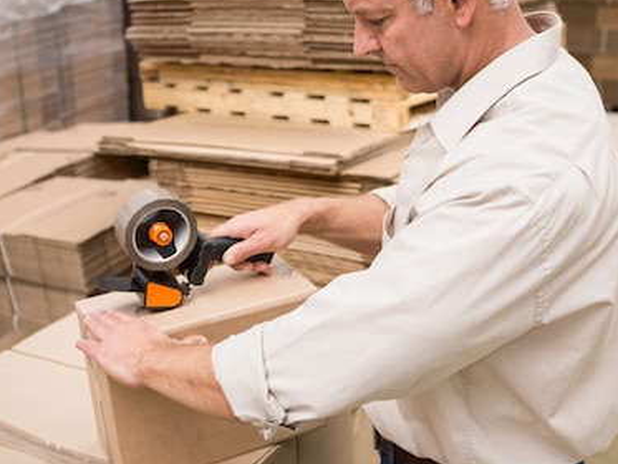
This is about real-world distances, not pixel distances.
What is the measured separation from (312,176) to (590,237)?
77.3 inches

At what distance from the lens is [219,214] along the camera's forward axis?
363 cm

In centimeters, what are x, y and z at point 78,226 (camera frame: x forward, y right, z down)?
(350, -90, -2)

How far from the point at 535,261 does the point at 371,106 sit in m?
2.22

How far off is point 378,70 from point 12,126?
2.35m

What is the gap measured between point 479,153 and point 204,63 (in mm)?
2636

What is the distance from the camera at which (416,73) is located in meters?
1.69

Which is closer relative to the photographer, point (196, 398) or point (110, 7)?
point (196, 398)

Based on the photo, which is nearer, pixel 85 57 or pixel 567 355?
pixel 567 355

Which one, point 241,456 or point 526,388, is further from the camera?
point 241,456

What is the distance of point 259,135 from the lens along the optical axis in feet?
11.8

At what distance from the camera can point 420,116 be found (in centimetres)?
370

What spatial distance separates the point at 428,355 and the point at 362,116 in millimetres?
2284

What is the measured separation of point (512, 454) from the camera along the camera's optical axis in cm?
167

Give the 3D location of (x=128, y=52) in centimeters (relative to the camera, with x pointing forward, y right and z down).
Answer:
(578, -117, -117)

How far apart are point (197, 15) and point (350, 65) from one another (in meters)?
0.72

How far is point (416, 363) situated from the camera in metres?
1.41

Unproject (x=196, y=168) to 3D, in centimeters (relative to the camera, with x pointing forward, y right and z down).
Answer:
(357, -45, -25)

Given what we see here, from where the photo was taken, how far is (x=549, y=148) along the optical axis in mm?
1470

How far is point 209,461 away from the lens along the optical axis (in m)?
1.94

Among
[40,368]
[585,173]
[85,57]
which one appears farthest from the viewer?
[85,57]

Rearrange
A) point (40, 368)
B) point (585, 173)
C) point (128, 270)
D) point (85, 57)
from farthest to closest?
1. point (85, 57)
2. point (128, 270)
3. point (40, 368)
4. point (585, 173)

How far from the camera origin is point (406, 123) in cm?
358
